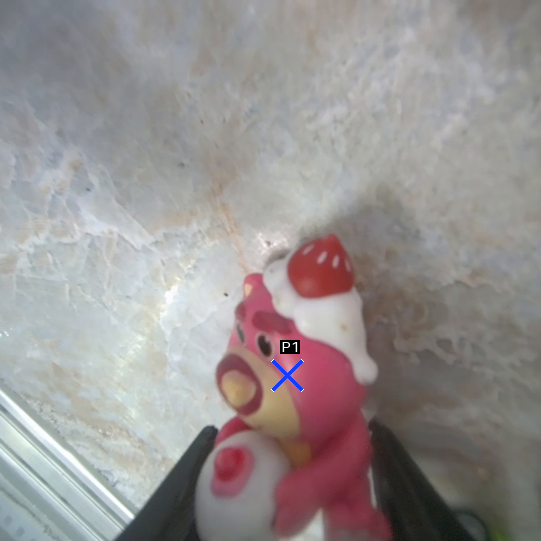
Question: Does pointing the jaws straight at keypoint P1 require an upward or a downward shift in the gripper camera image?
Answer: up

